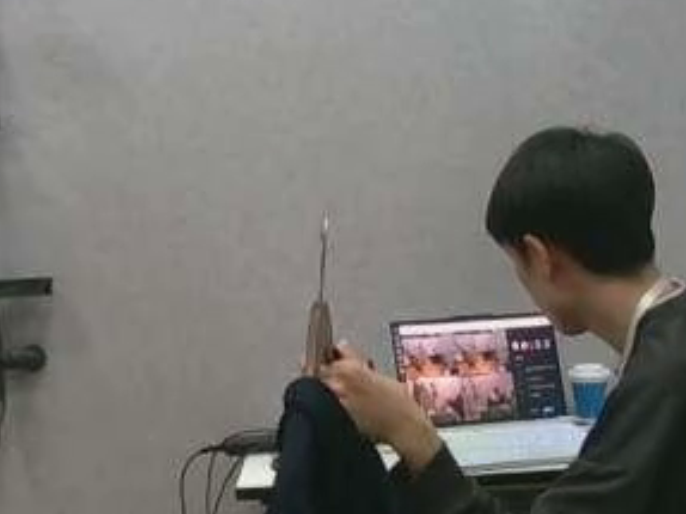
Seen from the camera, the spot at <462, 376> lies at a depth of 194 centimeters.
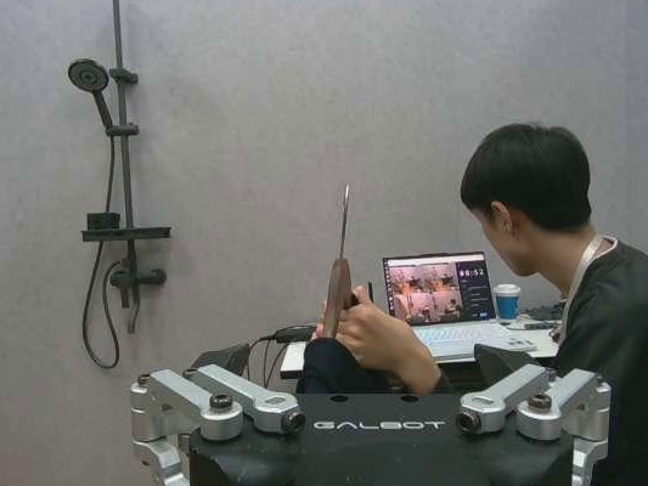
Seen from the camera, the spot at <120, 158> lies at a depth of 177 centimeters.
